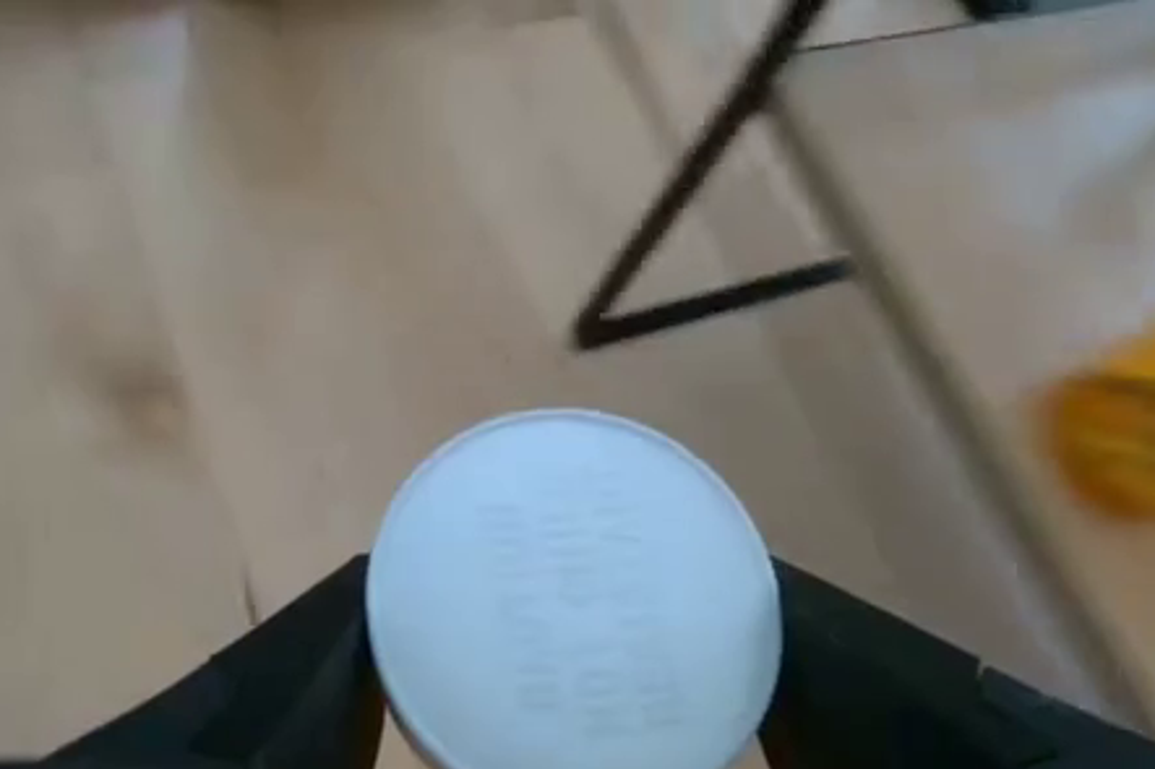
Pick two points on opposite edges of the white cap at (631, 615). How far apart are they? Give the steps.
Actual span: about 4.4 cm
Edge pixels: (368, 615), (778, 615)
Apparent span = 778 - 368 = 410 px
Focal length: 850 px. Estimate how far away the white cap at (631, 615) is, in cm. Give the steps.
Distance from the camera = focal length * actual span / apparent span = 850 * 4.4 / 410 = 9.1 cm
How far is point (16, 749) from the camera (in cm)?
25.4
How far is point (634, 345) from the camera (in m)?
0.368
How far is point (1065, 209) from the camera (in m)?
0.236
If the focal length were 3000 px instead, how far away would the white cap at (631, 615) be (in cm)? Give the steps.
Distance from the camera = focal length * actual span / apparent span = 3000 * 4.4 / 410 = 32.2 cm
